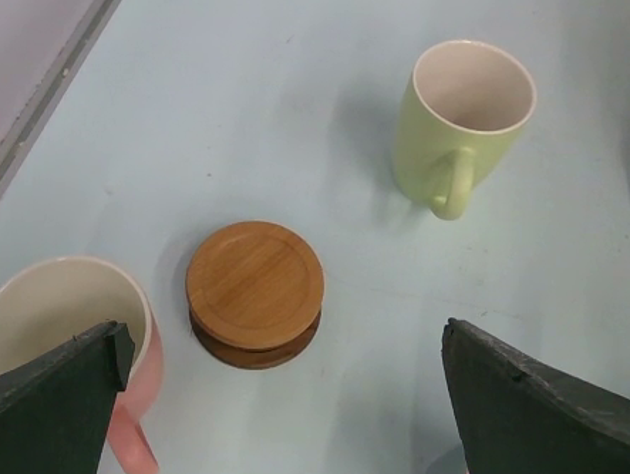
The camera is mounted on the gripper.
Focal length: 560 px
closer: the spot at (552,453) or the spot at (88,413) = spot at (552,453)
the spot at (24,470) depth (from camera) (mm) = 92
the spot at (226,433) distance from lens (mm) = 339
estimated depth of the spot at (315,61) (mm) = 509
depth at the spot at (336,6) (mm) = 548
